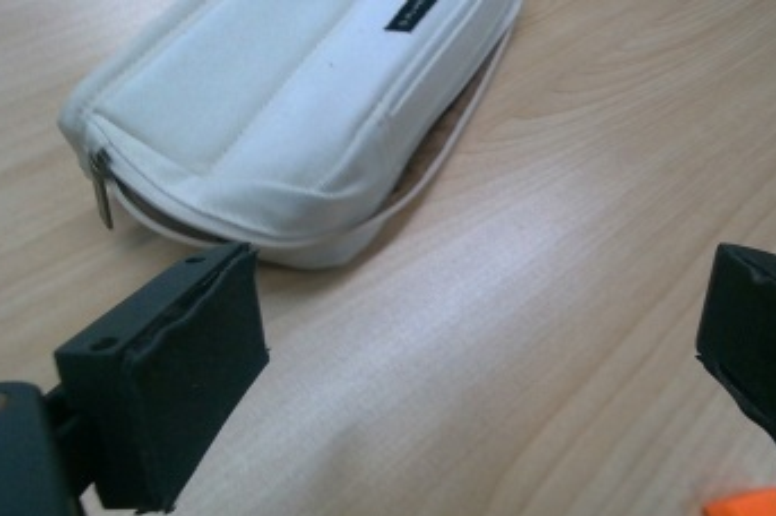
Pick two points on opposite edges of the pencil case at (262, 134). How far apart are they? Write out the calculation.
True size ≈ 14.2 cm
Endpoints: (64, 134), (458, 134)
Apparent size = 458 − 64 = 394 px
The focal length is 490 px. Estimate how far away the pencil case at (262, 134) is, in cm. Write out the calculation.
Distance from the camera = focal length × true size ÷ apparent size = 490 × 14.2 ÷ 394 = 17.7 cm
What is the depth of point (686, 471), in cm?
16.7
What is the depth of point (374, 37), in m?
0.183
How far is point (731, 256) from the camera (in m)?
0.087
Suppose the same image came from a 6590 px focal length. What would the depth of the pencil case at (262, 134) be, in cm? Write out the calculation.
Distance from the camera = focal length × true size ÷ apparent size = 6590 × 14.2 ÷ 394 = 237.5 cm
